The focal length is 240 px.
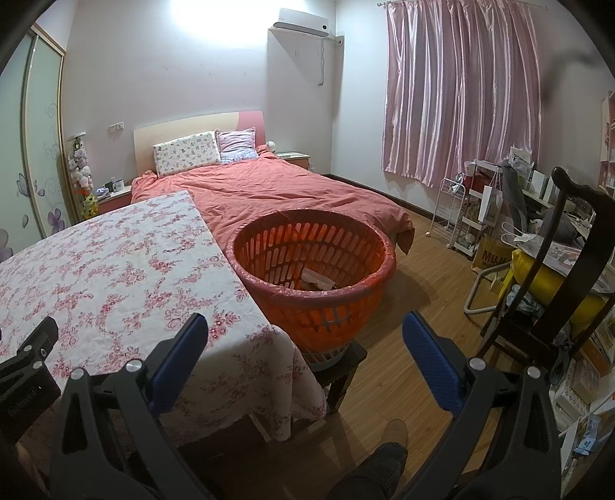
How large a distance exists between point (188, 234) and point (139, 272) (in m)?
0.123

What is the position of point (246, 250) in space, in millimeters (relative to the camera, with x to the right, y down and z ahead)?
(-112, -1, 435)

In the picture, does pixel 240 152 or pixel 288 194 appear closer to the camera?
pixel 288 194

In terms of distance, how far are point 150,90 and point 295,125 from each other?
1.873 metres

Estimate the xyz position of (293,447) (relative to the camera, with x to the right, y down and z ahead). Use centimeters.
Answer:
(-4.6, 71.4, 63.7)

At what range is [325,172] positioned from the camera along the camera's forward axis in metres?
3.400

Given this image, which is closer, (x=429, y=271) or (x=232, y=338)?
(x=232, y=338)

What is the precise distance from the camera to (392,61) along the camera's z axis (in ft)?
6.200

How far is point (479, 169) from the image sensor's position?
1445 mm

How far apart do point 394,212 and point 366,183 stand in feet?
6.225

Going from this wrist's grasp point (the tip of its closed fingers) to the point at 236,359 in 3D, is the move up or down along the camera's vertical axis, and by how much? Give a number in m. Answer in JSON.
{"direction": "down", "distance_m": 0.068}

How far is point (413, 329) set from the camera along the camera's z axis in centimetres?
9.7

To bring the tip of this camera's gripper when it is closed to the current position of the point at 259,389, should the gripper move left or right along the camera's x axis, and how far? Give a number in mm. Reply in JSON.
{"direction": "left", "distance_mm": 57}

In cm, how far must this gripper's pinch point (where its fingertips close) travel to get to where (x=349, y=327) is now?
21.5

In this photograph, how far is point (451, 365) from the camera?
0.065 meters

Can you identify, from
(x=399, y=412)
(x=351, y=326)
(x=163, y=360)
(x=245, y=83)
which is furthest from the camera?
(x=245, y=83)

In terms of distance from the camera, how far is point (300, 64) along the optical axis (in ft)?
7.740

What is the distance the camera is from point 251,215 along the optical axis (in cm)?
110.8

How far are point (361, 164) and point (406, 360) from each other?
2599mm

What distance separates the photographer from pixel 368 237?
44.3cm

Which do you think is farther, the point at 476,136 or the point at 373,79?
the point at 373,79

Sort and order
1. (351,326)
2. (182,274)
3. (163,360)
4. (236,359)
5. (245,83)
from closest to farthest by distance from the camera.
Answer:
(163,360) → (236,359) → (182,274) → (351,326) → (245,83)

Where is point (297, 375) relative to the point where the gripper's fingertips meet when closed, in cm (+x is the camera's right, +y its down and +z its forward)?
(-1.1, 11.0, 12.3)

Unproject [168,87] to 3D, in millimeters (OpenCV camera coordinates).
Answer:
(-1439, -1709, 1712)

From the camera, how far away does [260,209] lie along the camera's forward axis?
3.833 feet

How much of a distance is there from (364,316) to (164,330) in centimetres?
26.7

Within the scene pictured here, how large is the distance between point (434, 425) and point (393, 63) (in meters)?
3.112
